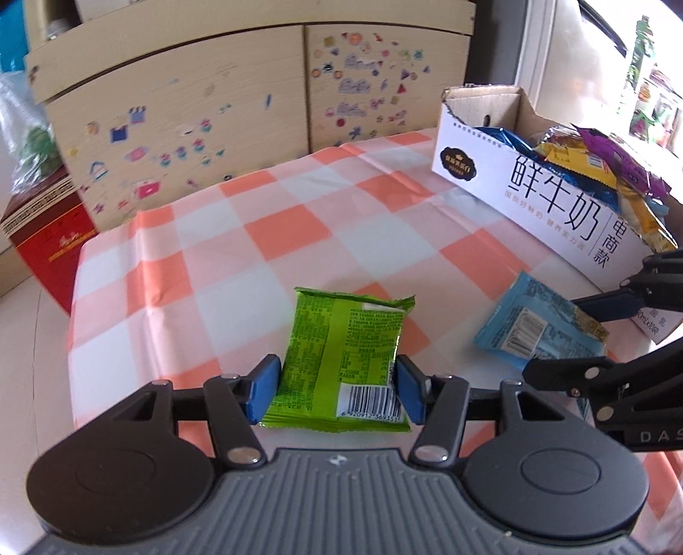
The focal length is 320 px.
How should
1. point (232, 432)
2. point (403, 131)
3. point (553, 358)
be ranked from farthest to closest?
1. point (403, 131)
2. point (553, 358)
3. point (232, 432)

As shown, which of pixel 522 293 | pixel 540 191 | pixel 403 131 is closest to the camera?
pixel 522 293

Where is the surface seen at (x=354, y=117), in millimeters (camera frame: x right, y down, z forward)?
(21, -208, 353)

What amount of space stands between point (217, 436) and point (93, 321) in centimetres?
19.4

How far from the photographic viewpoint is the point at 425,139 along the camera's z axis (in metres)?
0.375

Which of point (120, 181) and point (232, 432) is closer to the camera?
point (232, 432)

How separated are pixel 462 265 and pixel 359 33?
28.0 cm

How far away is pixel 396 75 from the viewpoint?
0.333 meters

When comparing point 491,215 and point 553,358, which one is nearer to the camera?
point 553,358

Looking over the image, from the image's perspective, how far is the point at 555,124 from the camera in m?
0.299

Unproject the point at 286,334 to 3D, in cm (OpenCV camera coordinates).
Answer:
(-2.9, 2.8, 18.0)

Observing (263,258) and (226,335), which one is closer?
(226,335)

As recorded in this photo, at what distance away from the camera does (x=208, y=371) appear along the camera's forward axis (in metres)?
0.163

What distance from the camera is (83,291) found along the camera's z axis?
0.680ft

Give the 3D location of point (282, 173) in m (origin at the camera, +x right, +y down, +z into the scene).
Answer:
(-0.058, -0.117, 0.316)

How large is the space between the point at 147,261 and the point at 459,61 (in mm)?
471

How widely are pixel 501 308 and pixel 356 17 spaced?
327mm

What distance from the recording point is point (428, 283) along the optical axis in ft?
0.669

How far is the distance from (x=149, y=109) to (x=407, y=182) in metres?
0.260

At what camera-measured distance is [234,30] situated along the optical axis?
0.212 metres

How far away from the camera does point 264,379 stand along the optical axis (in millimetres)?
118

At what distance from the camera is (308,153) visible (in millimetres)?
363

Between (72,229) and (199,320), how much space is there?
1.374 ft
